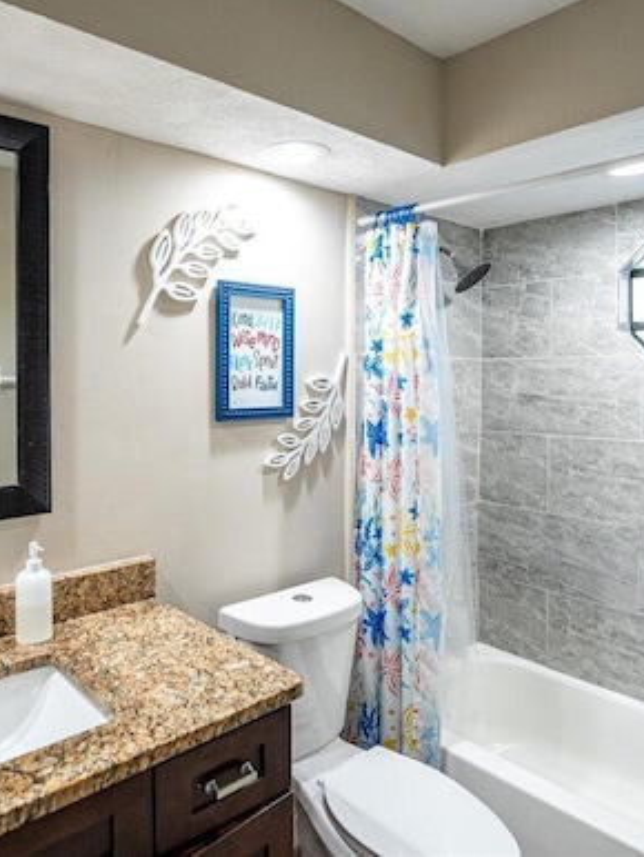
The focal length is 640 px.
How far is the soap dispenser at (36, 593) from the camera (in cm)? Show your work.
Edges: (34, 541), (33, 645)
Actual size ≈ 23.4 cm
Size in pixels = √((34 − 33)² + (645 − 541)²) = 104 px
Distance from the camera = focal length × actual size ÷ size in pixels = 640 × 23.4 ÷ 104 = 144.0 cm
